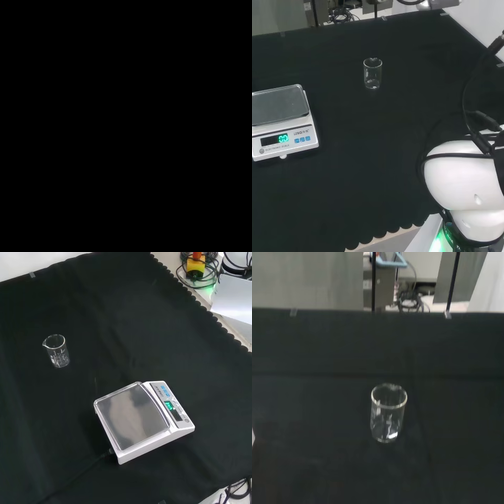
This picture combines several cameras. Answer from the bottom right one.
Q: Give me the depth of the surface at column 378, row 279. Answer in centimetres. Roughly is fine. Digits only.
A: 216
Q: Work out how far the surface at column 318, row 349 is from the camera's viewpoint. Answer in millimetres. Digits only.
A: 882
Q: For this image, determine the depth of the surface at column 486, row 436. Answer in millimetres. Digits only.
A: 673
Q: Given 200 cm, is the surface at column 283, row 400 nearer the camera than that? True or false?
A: True.
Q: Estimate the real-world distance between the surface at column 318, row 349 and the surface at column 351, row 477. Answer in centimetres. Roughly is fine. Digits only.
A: 41
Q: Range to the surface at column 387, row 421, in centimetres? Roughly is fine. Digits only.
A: 62
